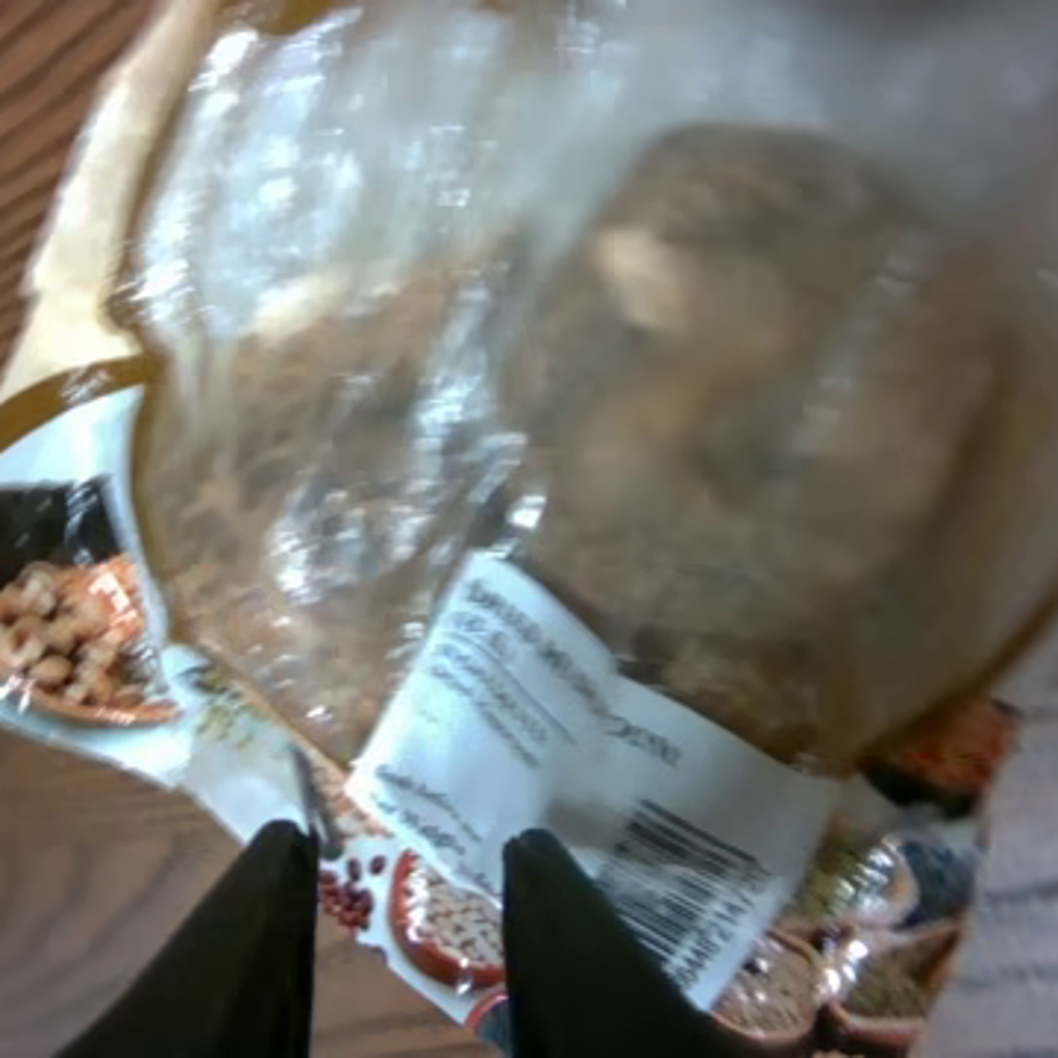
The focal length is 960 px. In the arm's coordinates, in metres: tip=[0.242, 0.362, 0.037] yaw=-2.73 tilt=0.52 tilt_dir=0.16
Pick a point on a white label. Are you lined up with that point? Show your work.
White label: pixel (618, 780)
Going straight down, the gripper lands at: (473, 809)
Gap right in the picture ≈ 0.015 m
Gap up in the picture ≈ 0.007 m
Picture right, in the arm's axes = (cos(yaw), sin(yaw)) = (cos(-2.73), sin(-2.73)) = (-0.916, -0.400)
Picture up, in the arm's axes = (-sin(yaw), cos(yaw)) = (0.400, -0.916)
Move = gap right × picture right + gap up × picture up = 0.015 × (-0.916, -0.400) + 0.007 × (0.400, -0.916) = (-0.011, -0.012) m
Goal = tip + move = (0.242, 0.362) + (-0.011, -0.012) = (0.231, 0.350) m
Length of the move = √((-0.011)² + (-0.012)²) = 0.016 m
Lined up (within 0.02 m)? 0.016 < 0.02, so yes
